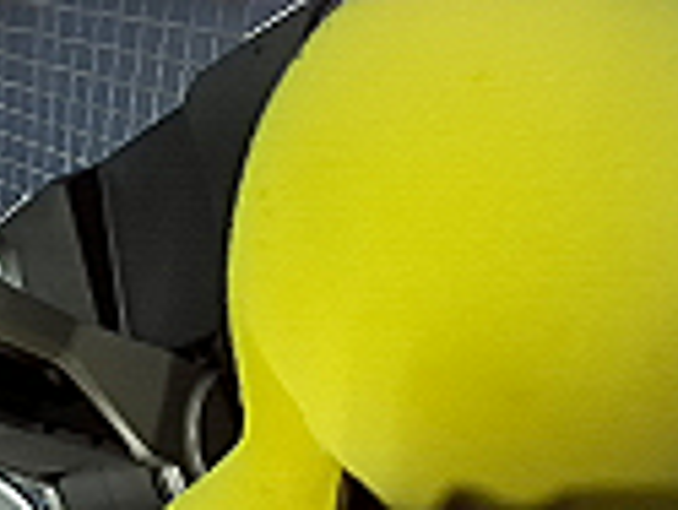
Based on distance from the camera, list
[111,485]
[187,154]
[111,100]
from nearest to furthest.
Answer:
[111,485] → [187,154] → [111,100]

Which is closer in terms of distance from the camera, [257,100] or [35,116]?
[257,100]

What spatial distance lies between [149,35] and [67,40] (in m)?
0.197

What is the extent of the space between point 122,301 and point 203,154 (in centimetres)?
21.0

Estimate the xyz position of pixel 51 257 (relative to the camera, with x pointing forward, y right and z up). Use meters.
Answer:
(0.509, -0.320, -0.003)

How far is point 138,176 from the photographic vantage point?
0.494m

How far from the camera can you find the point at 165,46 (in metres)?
0.740

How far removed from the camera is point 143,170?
1.609 feet

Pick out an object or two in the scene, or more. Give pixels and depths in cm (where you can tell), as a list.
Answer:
- blue floor (67, 89): 84.5 cm
- sponge (507, 236)

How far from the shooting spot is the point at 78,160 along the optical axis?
865 mm

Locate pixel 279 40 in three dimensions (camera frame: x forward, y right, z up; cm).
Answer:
(36.0, -4.6, 16.3)

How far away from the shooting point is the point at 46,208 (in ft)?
1.672

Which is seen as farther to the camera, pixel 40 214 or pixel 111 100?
pixel 111 100

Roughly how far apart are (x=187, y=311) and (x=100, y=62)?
585 millimetres

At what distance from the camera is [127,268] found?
500 mm

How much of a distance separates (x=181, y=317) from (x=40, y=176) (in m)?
0.674

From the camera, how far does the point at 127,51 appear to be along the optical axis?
0.773 meters

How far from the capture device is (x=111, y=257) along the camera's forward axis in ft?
1.679
